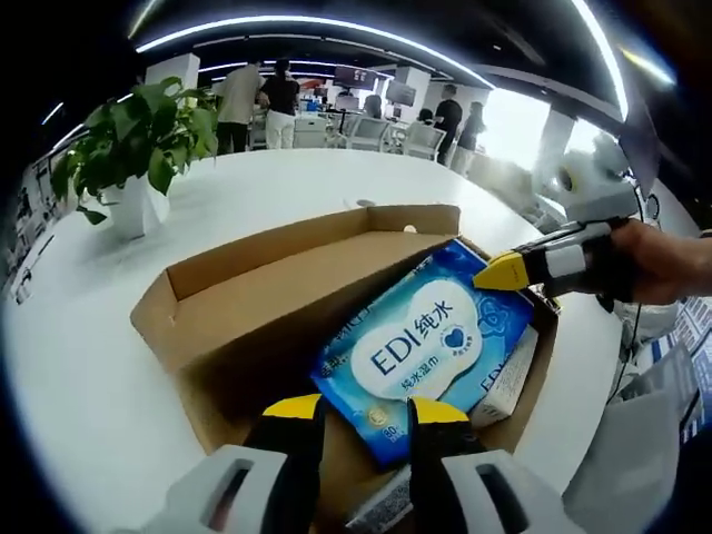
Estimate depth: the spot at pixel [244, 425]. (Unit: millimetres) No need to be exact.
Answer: 143
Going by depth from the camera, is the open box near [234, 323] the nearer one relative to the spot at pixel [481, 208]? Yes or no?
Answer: yes
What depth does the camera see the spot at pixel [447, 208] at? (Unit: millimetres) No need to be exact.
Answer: 265
